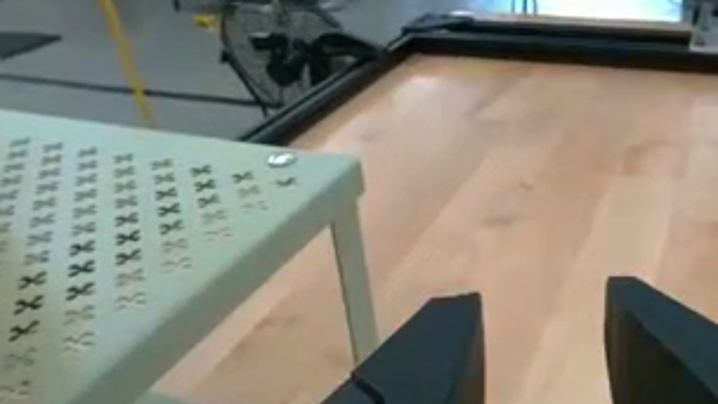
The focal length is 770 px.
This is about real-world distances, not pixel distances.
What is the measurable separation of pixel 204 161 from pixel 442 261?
207mm

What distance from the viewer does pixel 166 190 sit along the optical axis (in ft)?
0.806

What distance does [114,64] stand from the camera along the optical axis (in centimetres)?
360.1

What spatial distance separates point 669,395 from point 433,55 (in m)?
0.729

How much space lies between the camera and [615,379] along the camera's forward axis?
0.096 m

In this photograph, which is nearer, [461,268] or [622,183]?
[461,268]

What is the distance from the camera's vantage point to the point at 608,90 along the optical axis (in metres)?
0.645

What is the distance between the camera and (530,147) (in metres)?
0.562

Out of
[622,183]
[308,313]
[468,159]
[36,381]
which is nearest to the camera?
[36,381]

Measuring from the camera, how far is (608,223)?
45.0cm

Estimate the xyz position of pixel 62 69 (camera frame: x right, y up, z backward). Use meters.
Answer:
(-1.306, 0.598, -3.605)

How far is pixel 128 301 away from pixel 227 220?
0.039 m

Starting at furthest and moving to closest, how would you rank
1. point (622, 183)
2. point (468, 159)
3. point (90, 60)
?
1. point (90, 60)
2. point (468, 159)
3. point (622, 183)

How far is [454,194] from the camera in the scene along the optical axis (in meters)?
0.506

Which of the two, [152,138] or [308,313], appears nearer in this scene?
[152,138]

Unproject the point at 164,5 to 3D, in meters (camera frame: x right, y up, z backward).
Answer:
(-1.073, 1.107, -4.440)

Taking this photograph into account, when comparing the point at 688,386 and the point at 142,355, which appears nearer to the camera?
the point at 688,386

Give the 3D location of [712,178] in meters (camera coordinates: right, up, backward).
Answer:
(0.235, 0.015, -0.483)

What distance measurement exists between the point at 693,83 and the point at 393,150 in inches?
11.10

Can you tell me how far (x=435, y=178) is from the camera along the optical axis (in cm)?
53.1

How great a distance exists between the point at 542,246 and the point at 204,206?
0.257m

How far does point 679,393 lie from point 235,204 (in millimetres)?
173

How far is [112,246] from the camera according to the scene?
21.9cm
